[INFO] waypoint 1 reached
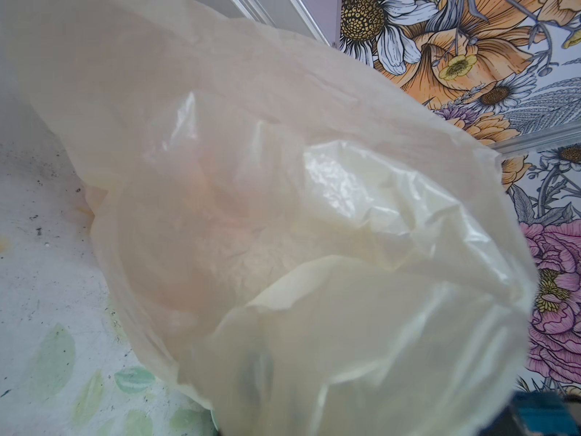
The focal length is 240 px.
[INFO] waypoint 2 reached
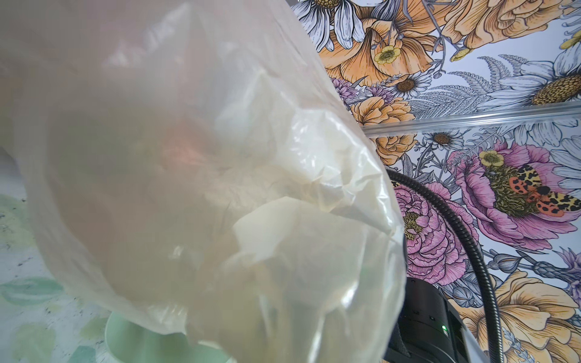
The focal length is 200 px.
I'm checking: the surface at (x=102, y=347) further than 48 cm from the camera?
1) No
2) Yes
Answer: 1)
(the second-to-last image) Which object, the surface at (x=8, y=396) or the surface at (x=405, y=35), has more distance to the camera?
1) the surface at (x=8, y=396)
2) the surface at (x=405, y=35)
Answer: 2)
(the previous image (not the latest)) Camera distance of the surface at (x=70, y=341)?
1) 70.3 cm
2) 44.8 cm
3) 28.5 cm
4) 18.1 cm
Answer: 4)
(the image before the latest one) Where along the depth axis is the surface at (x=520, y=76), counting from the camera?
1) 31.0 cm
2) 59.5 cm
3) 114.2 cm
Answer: 2)
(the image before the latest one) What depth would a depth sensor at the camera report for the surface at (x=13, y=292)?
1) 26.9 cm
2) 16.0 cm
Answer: 2)
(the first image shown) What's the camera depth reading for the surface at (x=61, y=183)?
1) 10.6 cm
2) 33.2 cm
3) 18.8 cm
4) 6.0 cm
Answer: 3)
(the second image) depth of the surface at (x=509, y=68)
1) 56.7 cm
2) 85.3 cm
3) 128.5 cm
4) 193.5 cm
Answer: 1)
